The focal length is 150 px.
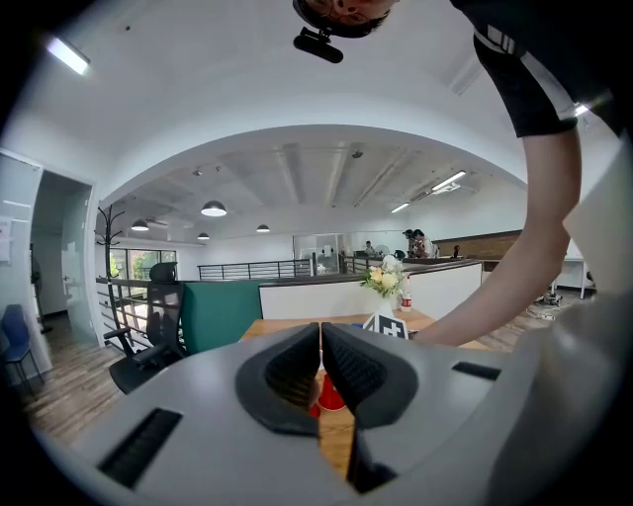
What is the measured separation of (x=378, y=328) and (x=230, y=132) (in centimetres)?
154.6

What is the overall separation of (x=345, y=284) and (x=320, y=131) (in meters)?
1.186

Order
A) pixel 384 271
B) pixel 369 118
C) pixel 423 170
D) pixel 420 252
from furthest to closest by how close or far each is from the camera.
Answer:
pixel 423 170 > pixel 420 252 > pixel 369 118 > pixel 384 271

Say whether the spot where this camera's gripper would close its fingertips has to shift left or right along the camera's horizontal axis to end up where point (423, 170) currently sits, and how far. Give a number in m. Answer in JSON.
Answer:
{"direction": "right", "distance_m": 2.808}

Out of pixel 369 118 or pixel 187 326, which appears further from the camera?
pixel 369 118

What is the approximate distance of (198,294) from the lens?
2.891ft

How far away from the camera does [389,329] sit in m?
0.222

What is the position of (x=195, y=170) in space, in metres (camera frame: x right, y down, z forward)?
(-2.552, -1.727, 2.381)

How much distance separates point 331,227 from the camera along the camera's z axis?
18.391 ft

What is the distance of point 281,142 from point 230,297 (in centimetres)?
129.9

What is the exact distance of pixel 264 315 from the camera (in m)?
0.851

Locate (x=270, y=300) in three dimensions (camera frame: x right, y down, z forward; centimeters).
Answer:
(-27.9, 29.2, 85.0)

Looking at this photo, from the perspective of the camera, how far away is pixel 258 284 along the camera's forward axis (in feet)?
2.905

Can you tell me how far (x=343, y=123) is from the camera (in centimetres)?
94.9

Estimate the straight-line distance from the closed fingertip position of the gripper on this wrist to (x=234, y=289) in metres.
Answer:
0.968

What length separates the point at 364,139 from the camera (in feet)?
3.618

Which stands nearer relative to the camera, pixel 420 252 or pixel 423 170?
pixel 420 252

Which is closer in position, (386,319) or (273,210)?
(386,319)

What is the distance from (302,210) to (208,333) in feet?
17.398

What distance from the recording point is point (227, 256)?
5.608 metres

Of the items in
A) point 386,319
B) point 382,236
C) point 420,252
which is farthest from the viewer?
point 382,236

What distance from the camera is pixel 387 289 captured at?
556 mm

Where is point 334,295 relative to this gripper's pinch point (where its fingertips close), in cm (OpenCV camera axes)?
(9.7, 19.7, 74.2)

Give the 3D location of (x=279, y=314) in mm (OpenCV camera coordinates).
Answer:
(-227, 379, 851)

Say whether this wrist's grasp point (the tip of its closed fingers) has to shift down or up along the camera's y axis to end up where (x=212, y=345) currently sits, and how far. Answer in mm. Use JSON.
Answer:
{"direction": "down", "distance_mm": 625}

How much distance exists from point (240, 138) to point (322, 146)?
2188 millimetres

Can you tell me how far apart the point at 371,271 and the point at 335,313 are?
1.313ft
